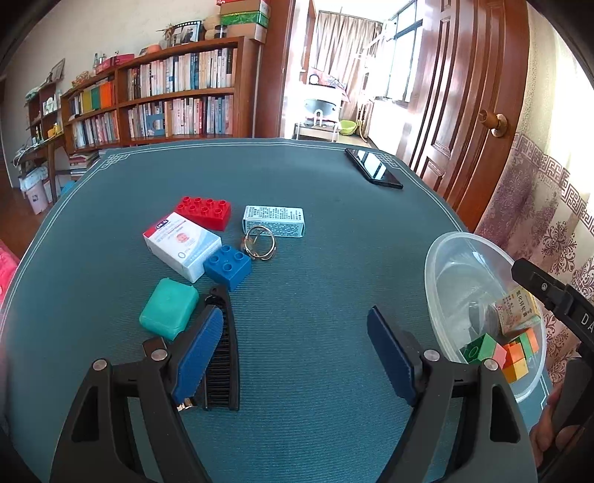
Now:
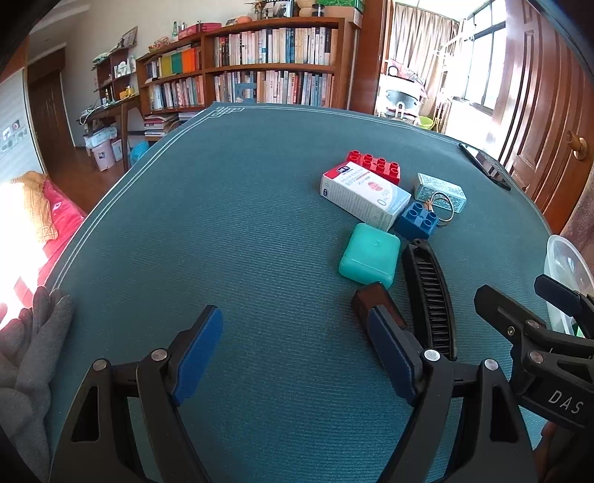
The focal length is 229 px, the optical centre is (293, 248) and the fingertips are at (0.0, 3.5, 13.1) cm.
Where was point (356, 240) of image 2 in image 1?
[152, 297]
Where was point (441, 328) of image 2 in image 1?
[223, 379]
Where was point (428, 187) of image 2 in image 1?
[253, 220]
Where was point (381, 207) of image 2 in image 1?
[180, 260]
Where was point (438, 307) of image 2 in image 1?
[222, 357]
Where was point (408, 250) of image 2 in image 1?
[201, 299]
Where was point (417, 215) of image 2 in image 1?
[218, 261]
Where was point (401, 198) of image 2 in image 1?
[206, 245]
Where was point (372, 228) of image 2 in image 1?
[171, 282]
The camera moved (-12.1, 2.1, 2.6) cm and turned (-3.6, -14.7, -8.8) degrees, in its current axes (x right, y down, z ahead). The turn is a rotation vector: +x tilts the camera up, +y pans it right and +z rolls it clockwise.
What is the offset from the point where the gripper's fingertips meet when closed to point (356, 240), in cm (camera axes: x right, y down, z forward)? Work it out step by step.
Same point in image 1: (152, 297)
Lens distortion: too large to triangulate
Depth ~ 16.1 cm
Right of the camera ~ 4.6 cm
Down from the camera ~ -0.6 cm
From the fingertips = (right, down, depth) - fingertips = (4.6, -0.6, 16.1) - (0.0, 3.5, 13.1) = (4.6, -4.1, 3.0) cm
Would closing now pinch that exact spot? no
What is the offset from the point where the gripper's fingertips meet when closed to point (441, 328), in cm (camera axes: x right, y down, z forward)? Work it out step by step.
Same point in image 1: (223, 379)
Lens distortion: too large to triangulate
Depth ~ 11.9 cm
Right of the camera ~ 9.7 cm
Down from the camera ~ 5.2 cm
From the fingertips = (right, down, depth) - fingertips = (9.7, 5.2, 11.9) - (0.0, 3.5, 13.1) = (9.7, 1.7, -1.2) cm
Would closing now pinch that exact spot? no
